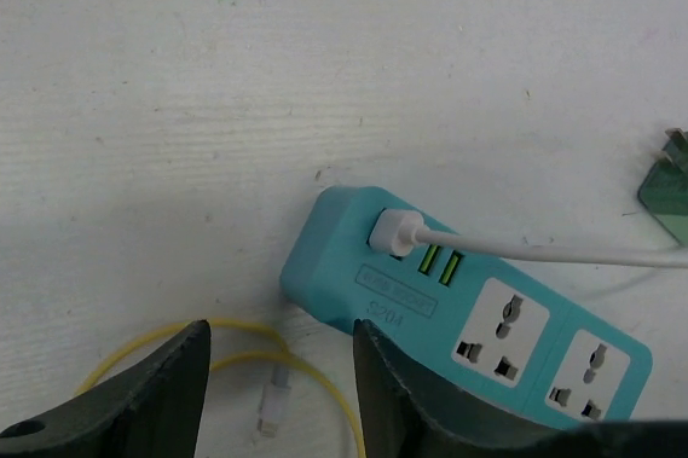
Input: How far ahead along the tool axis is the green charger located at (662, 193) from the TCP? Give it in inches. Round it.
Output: The green charger located at (662, 193) is 3 inches ahead.
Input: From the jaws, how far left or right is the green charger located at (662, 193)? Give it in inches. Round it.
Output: Something like 7 inches to the right.
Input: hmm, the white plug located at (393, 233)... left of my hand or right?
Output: Right.
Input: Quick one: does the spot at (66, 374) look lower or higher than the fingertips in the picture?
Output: In the picture, the spot at (66, 374) appears lower than the fingertips.
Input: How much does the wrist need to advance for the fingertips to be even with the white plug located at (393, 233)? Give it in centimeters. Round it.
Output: 2 centimeters or so.
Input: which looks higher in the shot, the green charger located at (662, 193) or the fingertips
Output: In the shot, the green charger located at (662, 193) appears higher than the fingertips.
